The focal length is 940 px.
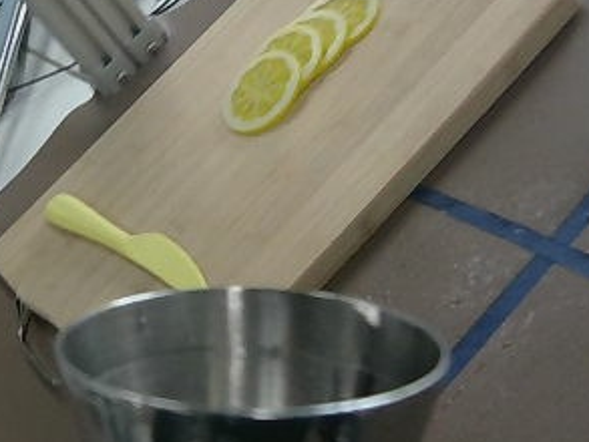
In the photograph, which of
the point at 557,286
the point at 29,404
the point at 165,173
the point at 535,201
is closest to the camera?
the point at 557,286

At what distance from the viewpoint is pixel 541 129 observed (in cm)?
47.8

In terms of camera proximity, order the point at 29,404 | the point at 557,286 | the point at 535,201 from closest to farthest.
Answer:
the point at 557,286, the point at 535,201, the point at 29,404

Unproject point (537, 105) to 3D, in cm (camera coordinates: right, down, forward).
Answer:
(12.1, -5.9, 48.8)

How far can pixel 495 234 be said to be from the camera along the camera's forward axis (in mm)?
451

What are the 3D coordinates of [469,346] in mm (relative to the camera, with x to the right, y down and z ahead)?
(74, 54, 419)

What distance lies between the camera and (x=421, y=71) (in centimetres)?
52.2

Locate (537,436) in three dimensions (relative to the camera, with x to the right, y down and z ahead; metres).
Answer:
(0.092, 0.083, 0.380)

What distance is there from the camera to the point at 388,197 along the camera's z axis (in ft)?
1.581

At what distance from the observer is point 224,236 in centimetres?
51.3

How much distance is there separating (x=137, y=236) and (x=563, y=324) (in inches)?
9.66

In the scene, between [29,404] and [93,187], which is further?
[93,187]

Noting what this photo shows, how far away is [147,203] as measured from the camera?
563mm

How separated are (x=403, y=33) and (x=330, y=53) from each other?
0.043 metres

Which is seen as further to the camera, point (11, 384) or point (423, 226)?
point (11, 384)

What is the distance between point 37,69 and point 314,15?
51.8 centimetres

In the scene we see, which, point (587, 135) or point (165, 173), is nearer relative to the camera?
point (587, 135)

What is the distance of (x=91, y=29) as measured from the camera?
2.162 feet

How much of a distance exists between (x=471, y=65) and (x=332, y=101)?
0.080 meters

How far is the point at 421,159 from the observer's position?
487 millimetres

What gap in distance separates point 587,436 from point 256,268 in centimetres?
18.0

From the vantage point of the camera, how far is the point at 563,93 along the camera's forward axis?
48.6cm

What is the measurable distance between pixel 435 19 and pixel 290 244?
0.163m
